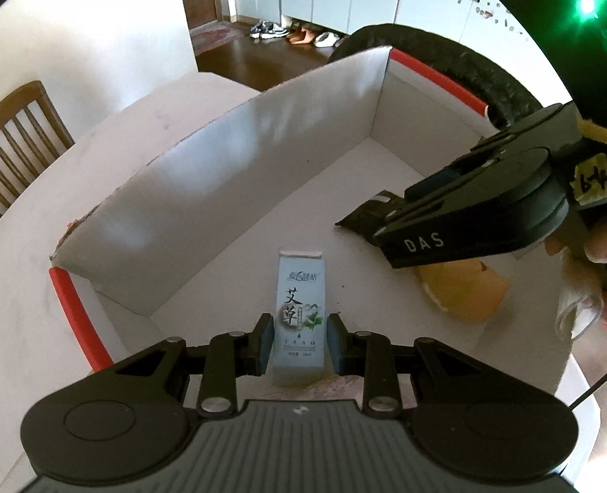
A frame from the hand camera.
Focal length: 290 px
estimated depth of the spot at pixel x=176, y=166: 13.8 centimetres.
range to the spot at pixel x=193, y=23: 189.0 centimetres.
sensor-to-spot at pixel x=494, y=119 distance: 36.6 centimetres.
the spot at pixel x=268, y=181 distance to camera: 21.1 centimetres.
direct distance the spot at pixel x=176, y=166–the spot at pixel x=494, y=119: 48.4 centimetres.
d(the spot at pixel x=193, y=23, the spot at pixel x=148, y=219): 285.7 centimetres.
